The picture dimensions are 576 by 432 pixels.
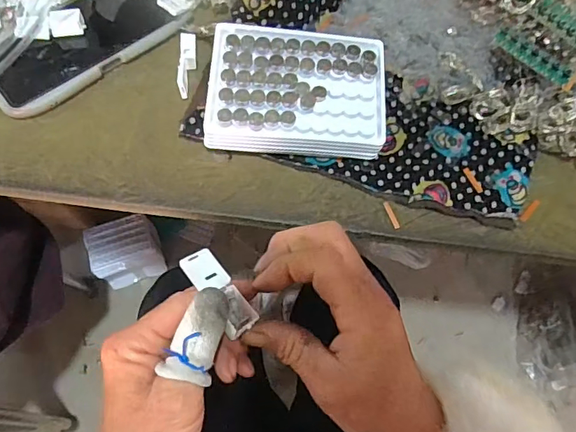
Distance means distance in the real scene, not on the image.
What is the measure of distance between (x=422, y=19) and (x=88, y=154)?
0.31m

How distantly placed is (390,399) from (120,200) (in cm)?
23.3

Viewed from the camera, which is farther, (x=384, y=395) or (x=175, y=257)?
(x=175, y=257)

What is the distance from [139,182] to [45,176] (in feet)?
0.24

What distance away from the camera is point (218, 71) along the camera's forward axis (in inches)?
13.70

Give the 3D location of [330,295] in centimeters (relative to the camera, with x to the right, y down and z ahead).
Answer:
(2.1, 4.1, 24.3)

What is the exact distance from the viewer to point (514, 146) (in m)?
0.38

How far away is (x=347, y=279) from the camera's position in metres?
0.24

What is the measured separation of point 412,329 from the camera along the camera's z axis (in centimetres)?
105.0

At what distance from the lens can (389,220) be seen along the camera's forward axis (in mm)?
354

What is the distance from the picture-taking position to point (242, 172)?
36.0 centimetres

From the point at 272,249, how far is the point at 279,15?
226 mm

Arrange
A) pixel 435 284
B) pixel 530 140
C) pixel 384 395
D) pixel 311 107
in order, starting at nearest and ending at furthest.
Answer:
pixel 384 395 → pixel 311 107 → pixel 530 140 → pixel 435 284

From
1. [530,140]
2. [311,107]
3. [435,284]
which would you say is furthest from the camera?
[435,284]

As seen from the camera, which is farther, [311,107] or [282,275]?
[311,107]

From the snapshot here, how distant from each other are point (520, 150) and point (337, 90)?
0.492 feet

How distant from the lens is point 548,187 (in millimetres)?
372

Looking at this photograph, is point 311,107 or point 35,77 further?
point 35,77

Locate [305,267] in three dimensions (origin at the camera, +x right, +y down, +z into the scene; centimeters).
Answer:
(0.9, 2.8, 24.9)

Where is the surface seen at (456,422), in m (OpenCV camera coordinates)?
(0.088, 0.109, 0.249)

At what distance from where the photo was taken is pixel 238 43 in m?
0.36

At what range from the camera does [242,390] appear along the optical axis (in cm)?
48.0

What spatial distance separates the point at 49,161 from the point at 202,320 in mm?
204
